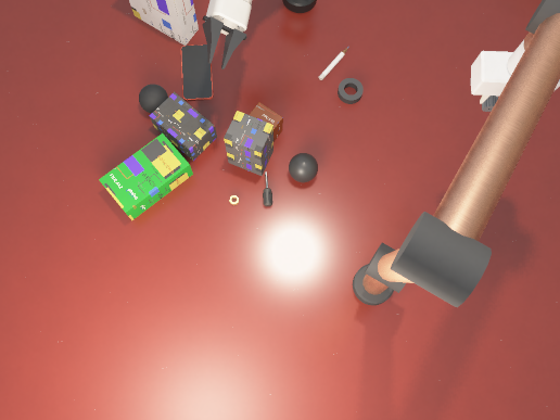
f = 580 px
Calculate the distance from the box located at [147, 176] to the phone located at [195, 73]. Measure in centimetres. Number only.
30
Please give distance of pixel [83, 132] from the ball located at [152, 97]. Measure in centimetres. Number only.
19
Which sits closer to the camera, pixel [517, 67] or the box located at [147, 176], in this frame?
pixel [517, 67]
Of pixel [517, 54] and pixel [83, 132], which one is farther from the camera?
pixel [83, 132]
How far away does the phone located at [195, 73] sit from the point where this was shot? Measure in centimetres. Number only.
139
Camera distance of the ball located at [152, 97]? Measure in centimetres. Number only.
130
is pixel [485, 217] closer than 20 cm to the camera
Nope.
